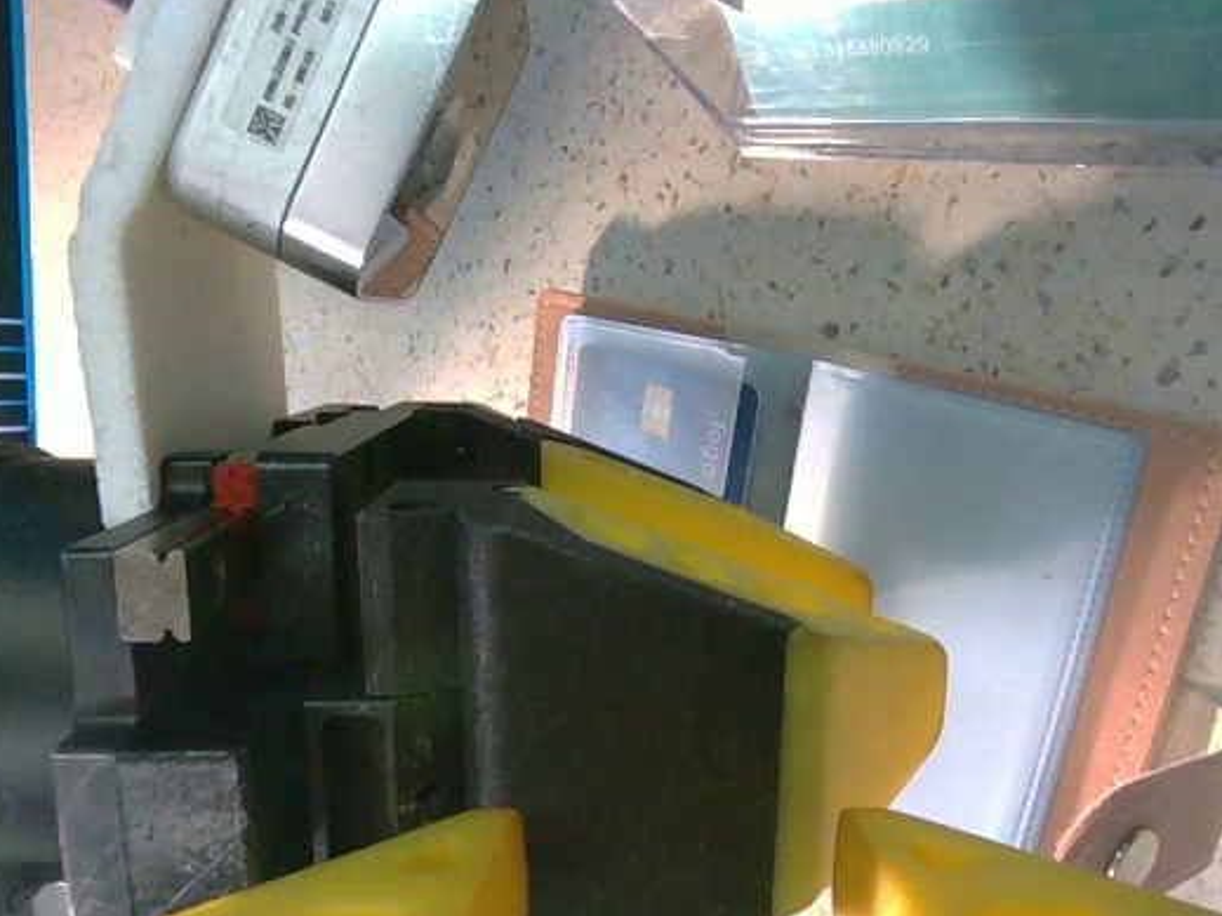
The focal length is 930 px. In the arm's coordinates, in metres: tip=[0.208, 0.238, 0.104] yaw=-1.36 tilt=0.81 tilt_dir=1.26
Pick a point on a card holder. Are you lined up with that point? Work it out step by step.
Card holder: at (1171, 738)
Where the gripper would land if lowered vertically: (704, 842)
Error right in the picture ≈ 0.023 m
Error up in the picture ≈ -0.005 m (as if seen from straight overhead; perspective puts the point's pixel above the landing spot)
Picture right, in the arm's axes = (cos(yaw), sin(yaw)) = (cos(-1.36), sin(-1.36)) = (0.209, -0.978)
Picture up, in the arm's axes = (-sin(yaw), cos(yaw)) = (0.978, 0.209)
Move = error right · picture right + error up · picture up = 0.023 · (0.209, -0.978) + (-0.005) · (0.978, 0.209) = (0.000, -0.024) m
New position = tip + move = (0.208, 0.238) + (0.000, -0.024) = (0.208, 0.214) m
Length of the move = √(0.000² + (-0.024)²) = 0.024 m
Lined up (within 0.02 m)? 0.024 ≥ 0.02, so no
